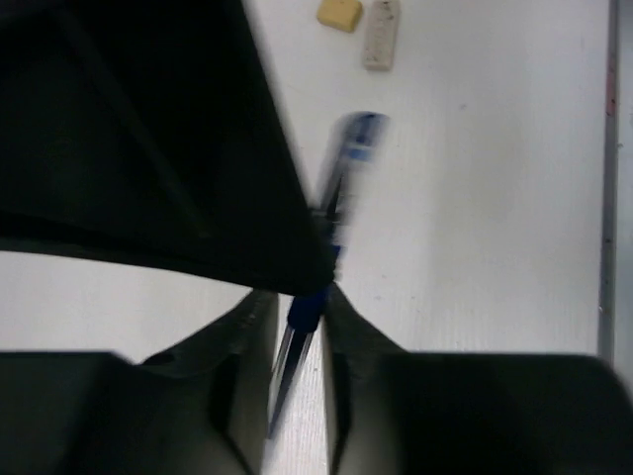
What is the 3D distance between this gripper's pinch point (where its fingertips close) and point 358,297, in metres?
0.161

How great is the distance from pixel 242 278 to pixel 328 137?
251 mm

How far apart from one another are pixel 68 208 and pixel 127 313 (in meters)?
0.334

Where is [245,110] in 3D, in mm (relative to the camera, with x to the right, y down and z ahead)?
(-12, -24, 70)

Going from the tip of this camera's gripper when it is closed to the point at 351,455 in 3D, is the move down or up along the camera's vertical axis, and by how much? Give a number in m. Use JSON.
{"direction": "down", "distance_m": 0.017}

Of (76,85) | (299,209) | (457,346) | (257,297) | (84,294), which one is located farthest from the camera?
(84,294)

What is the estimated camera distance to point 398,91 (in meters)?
0.304

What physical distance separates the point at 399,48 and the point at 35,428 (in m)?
0.337

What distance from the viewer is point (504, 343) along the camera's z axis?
0.270 metres

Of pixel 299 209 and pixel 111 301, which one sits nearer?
pixel 299 209

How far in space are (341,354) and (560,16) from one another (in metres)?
0.320

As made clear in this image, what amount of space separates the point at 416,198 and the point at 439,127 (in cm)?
5.7

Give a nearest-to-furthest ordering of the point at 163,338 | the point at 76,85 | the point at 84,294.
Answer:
the point at 76,85
the point at 163,338
the point at 84,294

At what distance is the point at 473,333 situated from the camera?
10.90 inches

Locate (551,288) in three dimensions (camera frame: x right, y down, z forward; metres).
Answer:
(0.165, 0.031, 0.264)

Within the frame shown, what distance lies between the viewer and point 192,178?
7.3 cm

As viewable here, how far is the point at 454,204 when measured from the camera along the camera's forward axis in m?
0.287

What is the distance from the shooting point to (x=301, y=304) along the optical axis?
0.370 feet

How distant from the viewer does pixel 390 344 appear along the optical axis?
86 mm

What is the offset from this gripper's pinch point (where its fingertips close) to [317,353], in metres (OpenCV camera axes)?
(0.010, 0.071, 0.160)

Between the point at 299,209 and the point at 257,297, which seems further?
the point at 257,297

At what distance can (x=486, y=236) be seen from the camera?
0.279m

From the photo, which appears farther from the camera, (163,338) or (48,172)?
(163,338)

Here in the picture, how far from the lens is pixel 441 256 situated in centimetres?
28.7

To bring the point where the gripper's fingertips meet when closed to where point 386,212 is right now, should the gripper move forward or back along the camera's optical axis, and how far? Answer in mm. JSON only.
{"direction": "forward", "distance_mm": 151}

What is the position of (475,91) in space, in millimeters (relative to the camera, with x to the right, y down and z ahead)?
(122, -114, 288)

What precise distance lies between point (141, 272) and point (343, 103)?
0.786ft
